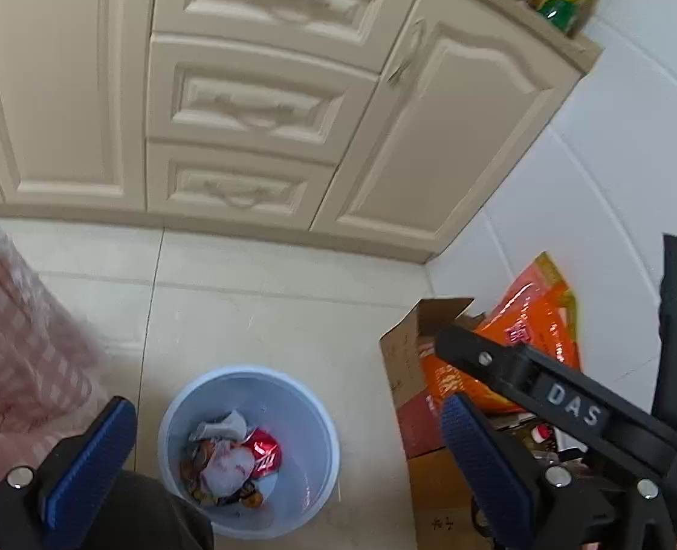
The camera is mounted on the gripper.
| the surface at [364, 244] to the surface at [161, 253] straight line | 54.0 cm |
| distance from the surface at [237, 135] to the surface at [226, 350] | 45.4 cm |
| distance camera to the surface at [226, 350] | 77.2 cm |
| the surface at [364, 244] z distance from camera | 102.7 cm |
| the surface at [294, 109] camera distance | 63.7 cm |
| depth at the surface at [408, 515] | 71.3 cm |
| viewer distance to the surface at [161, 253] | 83.4 cm |
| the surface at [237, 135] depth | 66.6 cm |
